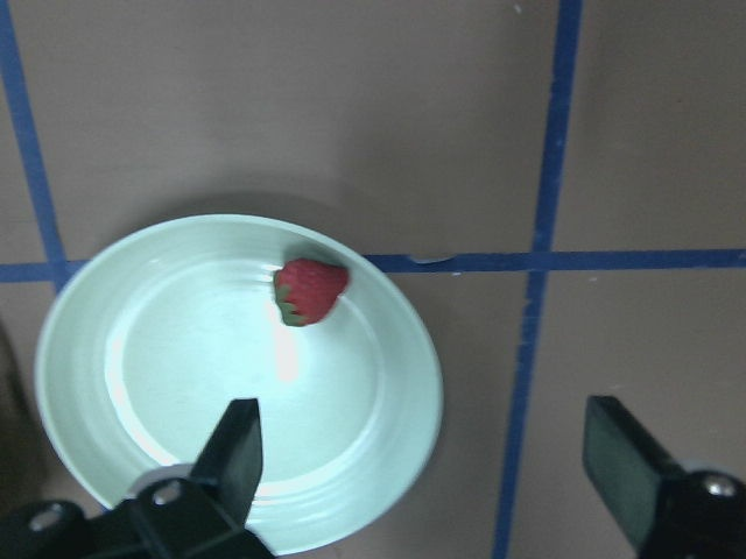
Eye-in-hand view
The remaining forward travel before the fingers are even with the plate at (167,331) is 0.113m.
The remaining forward travel before the fingers are even with the strawberry at (309,285) is 0.084m.
For the fingers to line up with the plate at (167,331), the hand should shift 0.123m left.
The left/right gap between the gripper fingers and the strawberry at (309,285) measures 0.045m left.
Looking through the wrist camera, the vertical separation between the gripper's forward line and the strawberry at (309,285) is 0.018m up.
